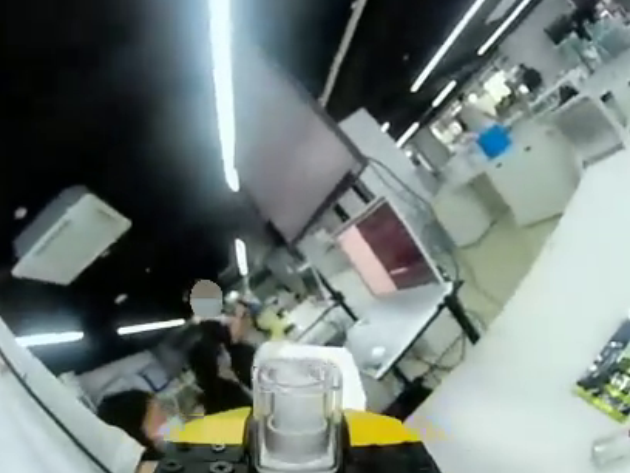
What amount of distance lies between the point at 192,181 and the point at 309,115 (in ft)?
10.412

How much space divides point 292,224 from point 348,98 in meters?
4.050

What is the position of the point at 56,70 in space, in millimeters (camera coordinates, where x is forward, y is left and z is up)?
(1328, 1525, 1070)

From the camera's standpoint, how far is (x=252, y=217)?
4.505 metres

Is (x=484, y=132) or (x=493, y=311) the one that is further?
(x=484, y=132)

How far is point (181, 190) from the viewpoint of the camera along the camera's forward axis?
11.211 feet

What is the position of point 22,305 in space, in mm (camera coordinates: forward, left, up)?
(2670, 3471, -714)

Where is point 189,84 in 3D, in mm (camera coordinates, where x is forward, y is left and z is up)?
(2268, 970, 1232)

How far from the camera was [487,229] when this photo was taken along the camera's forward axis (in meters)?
3.486

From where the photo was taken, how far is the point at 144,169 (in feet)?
8.923

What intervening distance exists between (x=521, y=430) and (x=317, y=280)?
4.158ft

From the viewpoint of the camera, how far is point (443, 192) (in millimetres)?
3552

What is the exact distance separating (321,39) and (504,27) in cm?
333.6

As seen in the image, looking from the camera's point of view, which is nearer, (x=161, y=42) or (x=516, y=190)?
(x=161, y=42)

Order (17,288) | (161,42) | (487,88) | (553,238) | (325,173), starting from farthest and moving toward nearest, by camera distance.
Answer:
(487,88) > (17,288) > (161,42) > (553,238) > (325,173)

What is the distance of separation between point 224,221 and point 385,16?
138.41 inches

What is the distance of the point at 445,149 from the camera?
491.8 centimetres

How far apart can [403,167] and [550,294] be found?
13.918 ft

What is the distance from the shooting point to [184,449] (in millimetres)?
72

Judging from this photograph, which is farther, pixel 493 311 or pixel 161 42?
pixel 493 311

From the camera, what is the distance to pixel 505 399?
0.406m

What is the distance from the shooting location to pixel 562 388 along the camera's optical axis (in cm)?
32.5

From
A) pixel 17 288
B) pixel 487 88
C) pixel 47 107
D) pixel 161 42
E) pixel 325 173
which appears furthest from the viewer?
pixel 487 88
